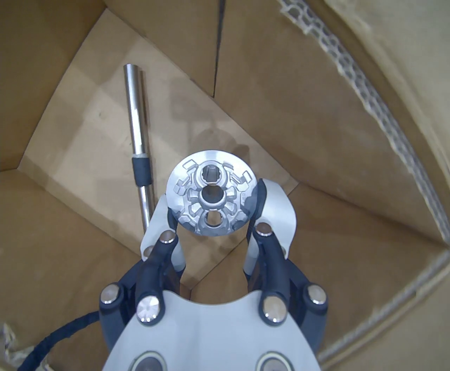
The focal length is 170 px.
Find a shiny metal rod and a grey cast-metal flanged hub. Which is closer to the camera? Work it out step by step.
Shiny metal rod: at (133, 84), depth ≈ 16.7 cm
Grey cast-metal flanged hub: at (211, 183), depth ≈ 10.6 cm
Depths: 10.6 < 16.7
Closer: grey cast-metal flanged hub
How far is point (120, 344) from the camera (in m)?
0.050
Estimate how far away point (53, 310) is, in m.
0.136
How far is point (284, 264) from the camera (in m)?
0.071
